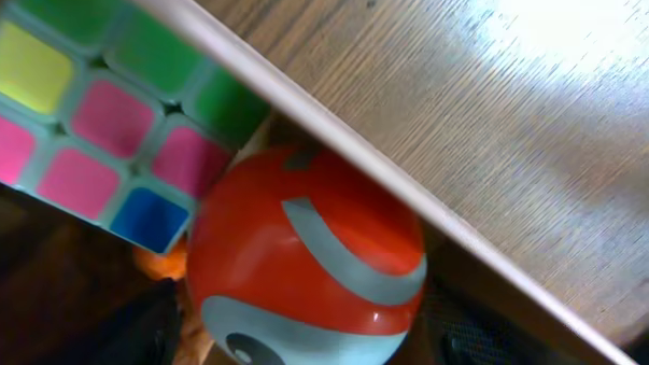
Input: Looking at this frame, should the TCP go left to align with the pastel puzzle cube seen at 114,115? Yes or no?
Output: Yes.
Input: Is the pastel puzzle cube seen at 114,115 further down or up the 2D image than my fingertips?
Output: Up.
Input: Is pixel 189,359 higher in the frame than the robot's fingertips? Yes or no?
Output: No.
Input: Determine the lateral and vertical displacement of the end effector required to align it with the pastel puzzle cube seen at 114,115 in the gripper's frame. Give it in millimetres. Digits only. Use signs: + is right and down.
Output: -43, -49
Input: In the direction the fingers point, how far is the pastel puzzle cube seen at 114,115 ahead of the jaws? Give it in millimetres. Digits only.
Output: 6
